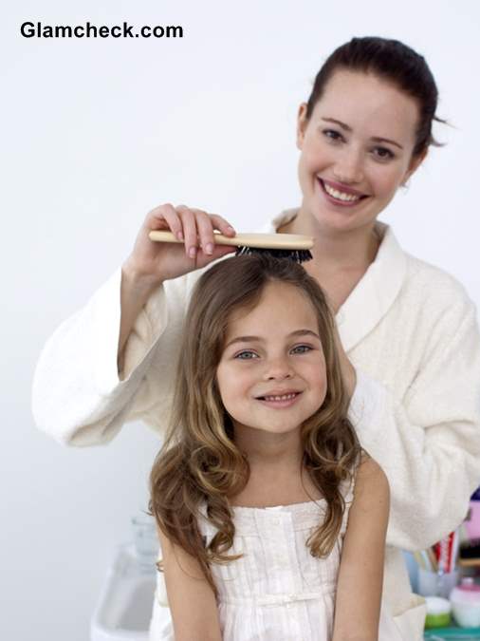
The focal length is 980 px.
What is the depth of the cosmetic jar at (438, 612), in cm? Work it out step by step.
Edge pixels: (437, 596), (437, 627)
True size ≈ 5.4 cm
Size in pixels = 627 − 596 = 31 px
Distance = focal length × true size / size in pixels = 980 × 5.4 / 31 = 170.7 cm
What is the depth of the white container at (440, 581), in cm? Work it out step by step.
Edge pixels: (417, 582), (456, 582)
True size ≈ 7.1 cm
Size in pixels = 456 − 417 = 39 px
Distance = focal length × true size / size in pixels = 980 × 7.1 / 39 = 178.4 cm
